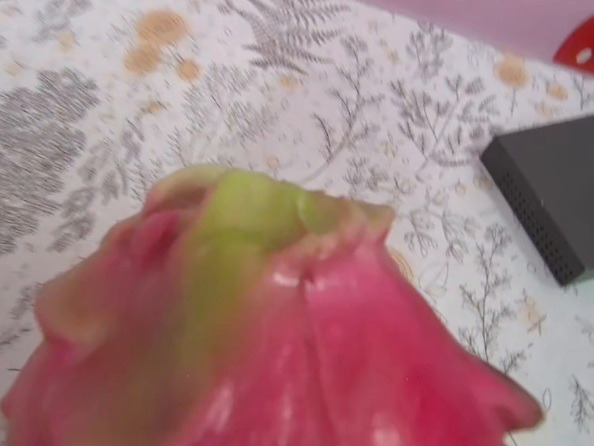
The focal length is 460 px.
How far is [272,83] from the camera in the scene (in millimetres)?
352

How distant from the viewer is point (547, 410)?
26.2 centimetres

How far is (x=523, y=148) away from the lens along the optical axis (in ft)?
1.04

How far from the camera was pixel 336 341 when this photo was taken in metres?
0.06

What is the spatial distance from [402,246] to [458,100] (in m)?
0.14

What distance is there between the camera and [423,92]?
1.189ft

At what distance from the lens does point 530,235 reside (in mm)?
309

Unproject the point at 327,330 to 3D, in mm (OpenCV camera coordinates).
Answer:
(4, 13, 64)

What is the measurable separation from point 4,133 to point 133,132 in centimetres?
9.0

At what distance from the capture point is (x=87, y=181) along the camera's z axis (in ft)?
0.97

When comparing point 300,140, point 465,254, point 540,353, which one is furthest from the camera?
point 300,140

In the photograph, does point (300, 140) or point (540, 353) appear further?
point (300, 140)

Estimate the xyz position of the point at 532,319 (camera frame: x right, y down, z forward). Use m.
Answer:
(0.136, 0.051, 0.284)

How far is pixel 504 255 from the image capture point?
30.3 cm

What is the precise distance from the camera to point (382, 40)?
38.6 cm

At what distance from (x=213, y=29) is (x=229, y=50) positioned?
2.8cm

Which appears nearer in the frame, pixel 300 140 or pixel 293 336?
pixel 293 336

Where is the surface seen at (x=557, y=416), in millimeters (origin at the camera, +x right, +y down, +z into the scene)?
(136, 93, 262)

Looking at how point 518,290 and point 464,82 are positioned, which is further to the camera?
point 464,82

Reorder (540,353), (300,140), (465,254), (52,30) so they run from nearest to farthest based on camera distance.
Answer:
1. (540,353)
2. (465,254)
3. (300,140)
4. (52,30)

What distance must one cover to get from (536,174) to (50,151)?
32.5 centimetres

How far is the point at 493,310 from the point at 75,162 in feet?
0.92

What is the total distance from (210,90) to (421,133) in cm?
16.2
